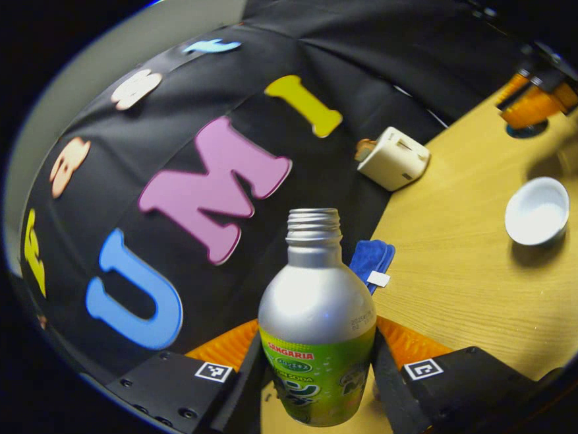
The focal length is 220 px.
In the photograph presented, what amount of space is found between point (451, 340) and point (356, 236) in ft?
1.486

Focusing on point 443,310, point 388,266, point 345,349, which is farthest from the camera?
point 388,266

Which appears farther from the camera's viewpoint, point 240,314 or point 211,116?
point 211,116

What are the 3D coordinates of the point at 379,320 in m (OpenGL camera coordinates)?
(0.055, -0.075, -0.111)

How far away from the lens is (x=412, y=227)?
43.8 centimetres

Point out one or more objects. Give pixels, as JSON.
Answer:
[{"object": "open teacup", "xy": [536, 210]}, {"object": "uncapped water bottle", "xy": [317, 322]}]

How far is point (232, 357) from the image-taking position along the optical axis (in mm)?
81

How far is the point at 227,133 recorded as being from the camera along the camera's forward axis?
21.23 inches

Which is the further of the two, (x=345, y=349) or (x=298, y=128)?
(x=298, y=128)

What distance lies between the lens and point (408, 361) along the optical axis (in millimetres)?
63

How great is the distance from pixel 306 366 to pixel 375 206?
2.071 ft

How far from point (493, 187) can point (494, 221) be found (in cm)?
8.4

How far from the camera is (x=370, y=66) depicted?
644mm

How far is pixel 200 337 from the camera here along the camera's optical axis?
41.3cm

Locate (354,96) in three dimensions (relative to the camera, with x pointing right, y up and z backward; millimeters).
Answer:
(240, 550, -694)

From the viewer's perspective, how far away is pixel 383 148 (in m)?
0.508

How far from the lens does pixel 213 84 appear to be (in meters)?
0.566

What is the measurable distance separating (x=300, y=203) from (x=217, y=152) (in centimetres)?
27.5
